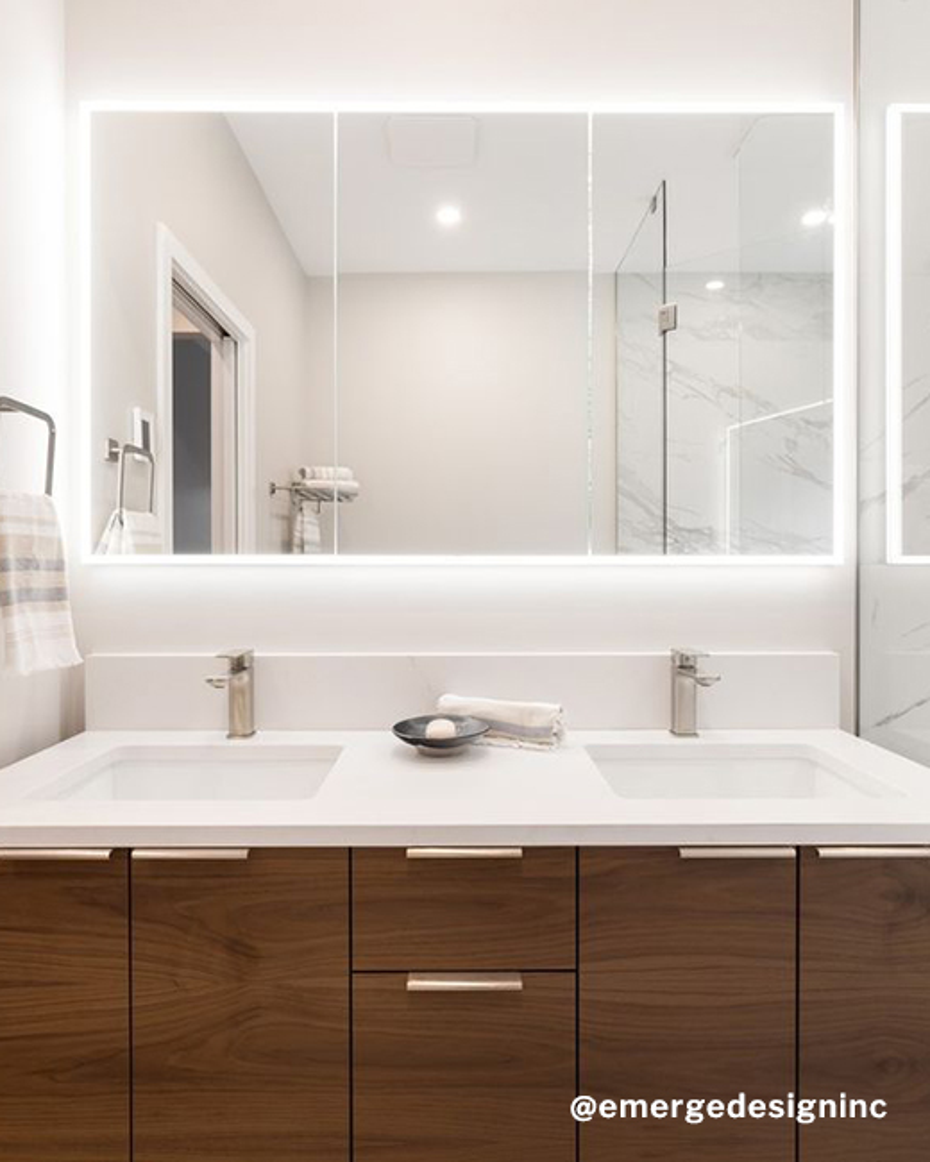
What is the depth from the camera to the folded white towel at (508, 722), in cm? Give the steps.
Opposite edges: (437, 711), (564, 723)
True size across the line of sight: about 25.4 cm
Size in the image = sqrt((564 - 437)^2 + (723 - 711)^2) = 128 px
Focal length: about 730 px
Depth = focal length * true size / size in the image = 730 * 25.4 / 128 = 144.9 cm
